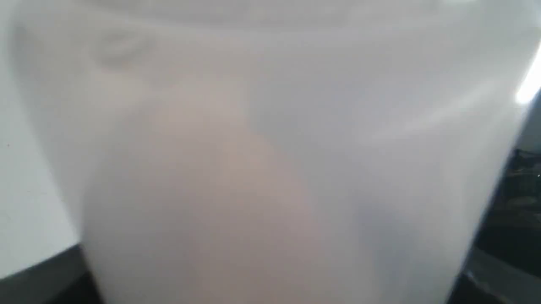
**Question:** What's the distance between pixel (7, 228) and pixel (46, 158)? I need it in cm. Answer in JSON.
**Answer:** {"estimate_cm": 4.6}

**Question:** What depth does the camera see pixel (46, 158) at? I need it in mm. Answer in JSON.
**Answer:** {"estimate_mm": 232}

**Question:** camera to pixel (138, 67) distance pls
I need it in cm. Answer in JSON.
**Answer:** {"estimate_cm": 25.9}

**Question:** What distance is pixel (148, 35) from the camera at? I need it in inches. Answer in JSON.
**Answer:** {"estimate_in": 10.5}

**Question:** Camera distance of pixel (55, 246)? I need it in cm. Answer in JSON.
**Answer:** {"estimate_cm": 22.7}

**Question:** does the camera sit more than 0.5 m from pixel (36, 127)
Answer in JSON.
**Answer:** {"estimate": false}

